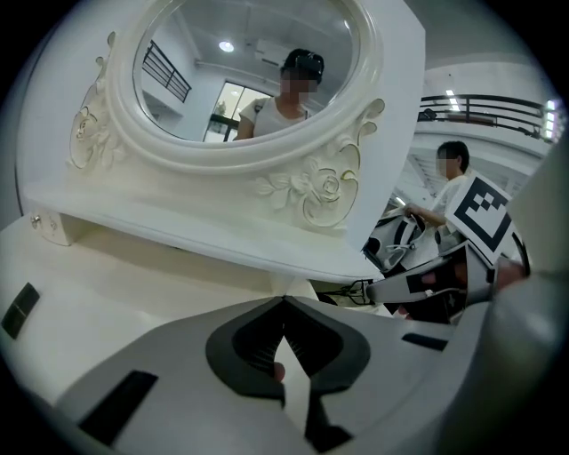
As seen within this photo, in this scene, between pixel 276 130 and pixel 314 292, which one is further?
pixel 276 130

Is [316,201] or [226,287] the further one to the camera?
[316,201]

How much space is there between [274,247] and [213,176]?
14.7cm

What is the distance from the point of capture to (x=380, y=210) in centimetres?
36.0

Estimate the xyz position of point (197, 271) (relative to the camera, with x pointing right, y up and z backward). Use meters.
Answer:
(-0.137, -0.069, -0.191)

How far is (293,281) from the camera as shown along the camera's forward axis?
0.613 ft

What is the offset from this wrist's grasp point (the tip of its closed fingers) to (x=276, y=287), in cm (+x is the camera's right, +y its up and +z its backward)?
(-1.9, -4.2, -10.0)

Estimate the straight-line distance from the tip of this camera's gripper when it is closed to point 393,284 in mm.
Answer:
107

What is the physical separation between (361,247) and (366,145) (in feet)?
1.00

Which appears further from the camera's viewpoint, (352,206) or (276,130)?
(352,206)

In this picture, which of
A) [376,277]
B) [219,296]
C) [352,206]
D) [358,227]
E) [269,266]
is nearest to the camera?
[269,266]

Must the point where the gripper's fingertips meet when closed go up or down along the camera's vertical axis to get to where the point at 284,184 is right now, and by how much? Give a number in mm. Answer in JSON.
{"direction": "up", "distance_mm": 132}

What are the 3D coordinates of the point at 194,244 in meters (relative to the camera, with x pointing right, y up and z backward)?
(-0.087, -0.015, -0.119)

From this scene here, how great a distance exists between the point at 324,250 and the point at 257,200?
0.472ft

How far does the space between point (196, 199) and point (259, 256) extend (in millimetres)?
156

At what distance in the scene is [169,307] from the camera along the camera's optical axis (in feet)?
0.40

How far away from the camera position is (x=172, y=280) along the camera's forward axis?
0.509 ft

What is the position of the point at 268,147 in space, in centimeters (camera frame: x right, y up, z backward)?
(-2.1, 12.3, -18.1)

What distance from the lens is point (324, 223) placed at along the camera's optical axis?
10.83 inches

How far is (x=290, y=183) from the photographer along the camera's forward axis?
0.23 metres

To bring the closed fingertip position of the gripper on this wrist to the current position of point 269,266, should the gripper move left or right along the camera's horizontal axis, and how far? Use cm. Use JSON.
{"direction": "left", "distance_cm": 2.1}

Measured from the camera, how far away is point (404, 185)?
3.01 meters

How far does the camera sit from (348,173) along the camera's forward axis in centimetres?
24.1

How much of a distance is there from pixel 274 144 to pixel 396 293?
0.25 m

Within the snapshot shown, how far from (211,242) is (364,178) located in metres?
0.34

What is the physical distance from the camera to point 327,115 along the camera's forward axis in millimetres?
175

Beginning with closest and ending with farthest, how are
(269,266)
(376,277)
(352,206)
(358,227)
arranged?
(269,266), (376,277), (352,206), (358,227)
